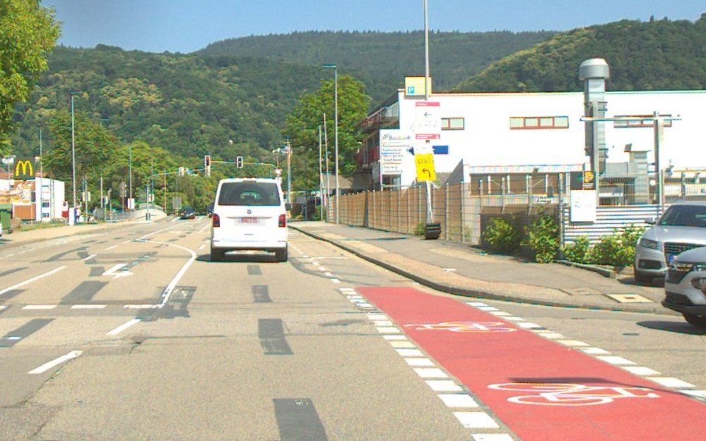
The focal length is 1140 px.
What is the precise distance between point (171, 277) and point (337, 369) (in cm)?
1244

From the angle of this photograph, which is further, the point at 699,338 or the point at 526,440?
the point at 699,338

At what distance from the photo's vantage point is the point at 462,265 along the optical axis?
934 inches

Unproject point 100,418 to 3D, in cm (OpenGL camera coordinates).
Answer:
(-174, -131, -783)

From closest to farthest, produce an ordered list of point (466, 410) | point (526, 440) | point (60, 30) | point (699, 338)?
point (526, 440) < point (466, 410) < point (699, 338) < point (60, 30)

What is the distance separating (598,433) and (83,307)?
10.5 meters

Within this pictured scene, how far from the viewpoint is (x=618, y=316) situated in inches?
608

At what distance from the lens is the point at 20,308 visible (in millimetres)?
16686

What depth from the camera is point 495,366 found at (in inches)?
412

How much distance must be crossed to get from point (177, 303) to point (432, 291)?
14.7ft

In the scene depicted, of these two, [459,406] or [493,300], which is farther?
[493,300]

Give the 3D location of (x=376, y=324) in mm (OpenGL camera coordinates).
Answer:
(281, -1206, -13915)

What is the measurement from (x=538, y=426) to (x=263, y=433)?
1.83 metres

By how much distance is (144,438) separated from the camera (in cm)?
723

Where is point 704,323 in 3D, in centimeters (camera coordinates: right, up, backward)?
(442, -123, -1465)

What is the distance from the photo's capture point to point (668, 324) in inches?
567

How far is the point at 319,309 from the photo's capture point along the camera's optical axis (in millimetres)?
15852

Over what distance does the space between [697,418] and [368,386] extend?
2611 mm

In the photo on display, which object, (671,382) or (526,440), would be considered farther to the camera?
(671,382)

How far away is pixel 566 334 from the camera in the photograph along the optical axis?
13064 mm

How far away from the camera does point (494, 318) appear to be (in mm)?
14744

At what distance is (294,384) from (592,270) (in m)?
12.2

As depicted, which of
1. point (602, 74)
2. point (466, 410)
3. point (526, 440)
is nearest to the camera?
point (526, 440)
